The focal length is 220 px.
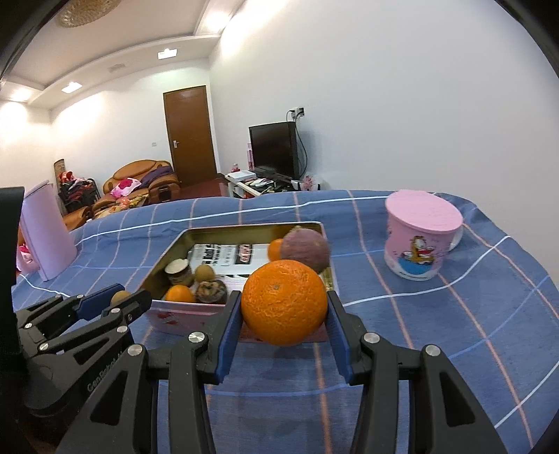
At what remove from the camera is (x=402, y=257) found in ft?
0.738

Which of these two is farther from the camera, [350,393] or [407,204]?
[407,204]

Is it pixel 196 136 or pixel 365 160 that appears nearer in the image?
pixel 365 160

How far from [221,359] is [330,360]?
123 millimetres

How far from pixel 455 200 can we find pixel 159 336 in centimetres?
48.9

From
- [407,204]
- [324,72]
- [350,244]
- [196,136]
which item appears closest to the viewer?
[407,204]

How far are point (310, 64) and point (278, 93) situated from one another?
51.1 centimetres

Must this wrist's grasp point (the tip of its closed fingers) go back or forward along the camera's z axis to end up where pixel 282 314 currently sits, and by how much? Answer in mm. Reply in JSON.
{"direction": "back", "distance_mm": 37}

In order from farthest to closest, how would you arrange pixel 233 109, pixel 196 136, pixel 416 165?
1. pixel 196 136
2. pixel 233 109
3. pixel 416 165

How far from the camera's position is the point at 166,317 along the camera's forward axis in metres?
0.176

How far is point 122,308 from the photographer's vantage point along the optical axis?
11.5cm

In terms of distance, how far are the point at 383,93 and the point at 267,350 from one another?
1.182 metres

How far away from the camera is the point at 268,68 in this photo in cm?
156.2

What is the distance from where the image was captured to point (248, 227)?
11.56 inches

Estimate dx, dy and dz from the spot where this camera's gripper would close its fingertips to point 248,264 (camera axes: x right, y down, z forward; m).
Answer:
(-0.045, -0.004, 0.158)

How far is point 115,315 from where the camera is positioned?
0.099 meters

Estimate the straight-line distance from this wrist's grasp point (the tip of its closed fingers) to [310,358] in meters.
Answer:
0.076

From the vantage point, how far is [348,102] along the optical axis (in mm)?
1034

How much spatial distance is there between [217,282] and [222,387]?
0.116m

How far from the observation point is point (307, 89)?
1277 millimetres

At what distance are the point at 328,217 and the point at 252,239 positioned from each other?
117mm

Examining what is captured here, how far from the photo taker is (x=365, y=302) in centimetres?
21.0

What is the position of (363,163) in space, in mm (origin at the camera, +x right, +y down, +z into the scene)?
(475, -445, 1121)

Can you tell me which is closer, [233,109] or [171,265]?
[171,265]

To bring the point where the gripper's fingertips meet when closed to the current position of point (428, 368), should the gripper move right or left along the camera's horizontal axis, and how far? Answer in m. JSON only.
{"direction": "right", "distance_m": 0.050}

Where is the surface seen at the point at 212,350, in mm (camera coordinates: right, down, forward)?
(-26, 41, 71)

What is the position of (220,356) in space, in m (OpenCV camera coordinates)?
(-0.023, 0.043, 0.070)
